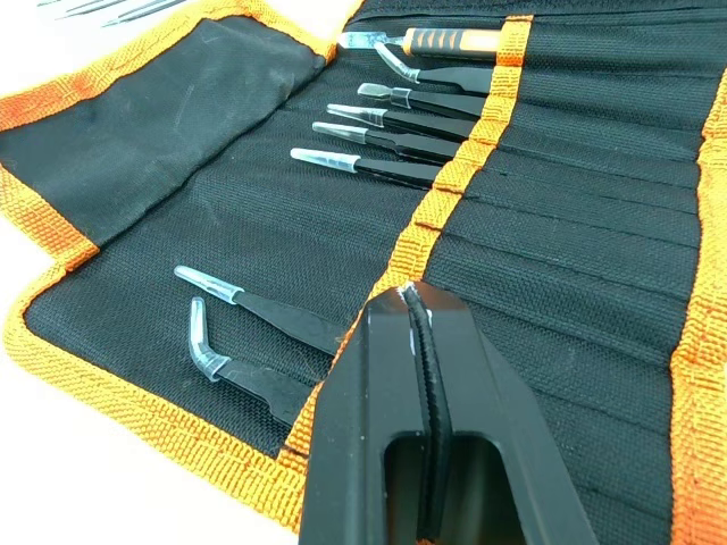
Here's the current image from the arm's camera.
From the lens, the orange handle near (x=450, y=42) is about 17.3 centimeters away.
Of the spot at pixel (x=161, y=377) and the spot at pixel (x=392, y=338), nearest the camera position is the spot at pixel (x=392, y=338).
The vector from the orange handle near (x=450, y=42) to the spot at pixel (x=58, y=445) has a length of 17.7 centimeters.
